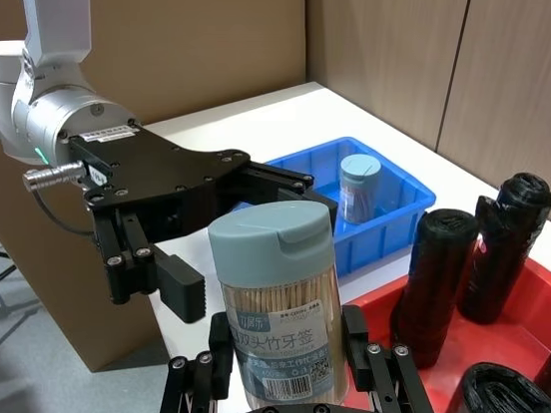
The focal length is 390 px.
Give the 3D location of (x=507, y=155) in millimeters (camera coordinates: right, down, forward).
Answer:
(321, -71, 536)

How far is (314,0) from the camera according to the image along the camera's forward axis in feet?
2.625

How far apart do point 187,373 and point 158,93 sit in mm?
717

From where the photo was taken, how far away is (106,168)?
0.196m

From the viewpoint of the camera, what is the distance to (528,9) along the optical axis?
0.448 m

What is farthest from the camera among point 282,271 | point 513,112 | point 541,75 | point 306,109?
point 306,109

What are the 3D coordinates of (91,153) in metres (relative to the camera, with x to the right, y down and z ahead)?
(-0.097, -0.028, 0.206)

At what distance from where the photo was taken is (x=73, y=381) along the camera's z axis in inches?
42.00

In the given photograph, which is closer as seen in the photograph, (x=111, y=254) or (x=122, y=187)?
(x=111, y=254)

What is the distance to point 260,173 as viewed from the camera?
0.215 m

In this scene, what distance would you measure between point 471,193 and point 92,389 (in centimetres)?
103.8

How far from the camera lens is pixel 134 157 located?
0.207 meters

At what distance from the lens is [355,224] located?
52.2 centimetres

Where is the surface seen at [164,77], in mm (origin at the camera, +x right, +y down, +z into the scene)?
(-215, -251, 757)

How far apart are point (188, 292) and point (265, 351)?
35mm

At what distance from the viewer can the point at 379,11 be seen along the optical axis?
2.147 ft

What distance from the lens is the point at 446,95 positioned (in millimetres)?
594

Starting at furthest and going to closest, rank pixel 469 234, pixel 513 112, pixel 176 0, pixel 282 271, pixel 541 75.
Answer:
pixel 176 0
pixel 513 112
pixel 541 75
pixel 469 234
pixel 282 271

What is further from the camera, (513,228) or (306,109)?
(306,109)

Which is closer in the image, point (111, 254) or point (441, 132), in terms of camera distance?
point (111, 254)

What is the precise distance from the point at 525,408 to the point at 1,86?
1.233ft

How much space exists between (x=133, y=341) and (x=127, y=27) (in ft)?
2.652

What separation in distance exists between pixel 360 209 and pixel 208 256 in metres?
0.203
